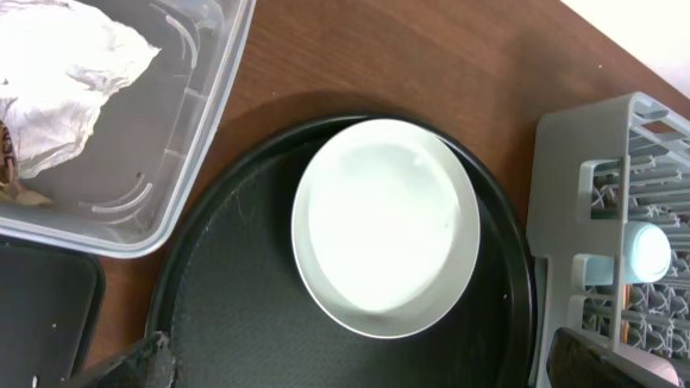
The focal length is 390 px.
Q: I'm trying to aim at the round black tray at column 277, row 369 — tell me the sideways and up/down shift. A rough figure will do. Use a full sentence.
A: The horizontal and vertical correction to target the round black tray at column 277, row 369 is 7 cm left and 17 cm down.
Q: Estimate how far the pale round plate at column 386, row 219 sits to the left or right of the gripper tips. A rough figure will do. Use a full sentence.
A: The sideways correction needed to align the end effector with the pale round plate is 2 cm right.
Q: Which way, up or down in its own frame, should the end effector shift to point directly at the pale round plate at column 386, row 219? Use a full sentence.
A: For pointing at the pale round plate at column 386, row 219, the required vertical shift in the tool frame is down.
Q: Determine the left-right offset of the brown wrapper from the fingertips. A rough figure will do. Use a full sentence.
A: Relative to the jaws, the side-to-side position of the brown wrapper is 19 cm left.
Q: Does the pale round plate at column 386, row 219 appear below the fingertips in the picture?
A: No.
